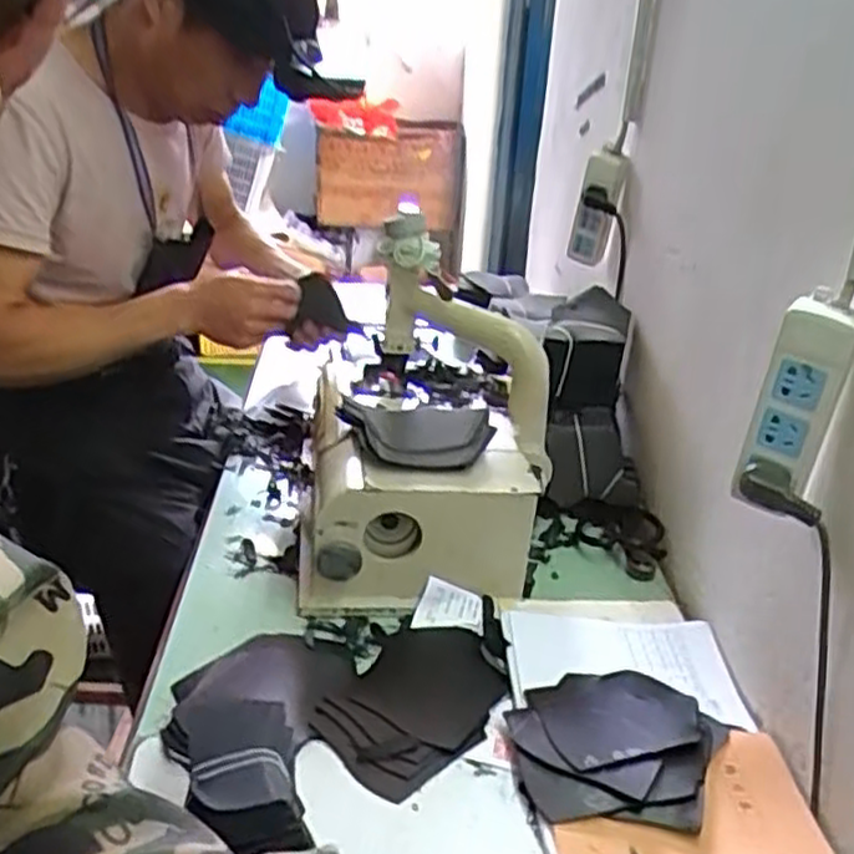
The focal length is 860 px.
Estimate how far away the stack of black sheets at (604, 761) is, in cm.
72.8
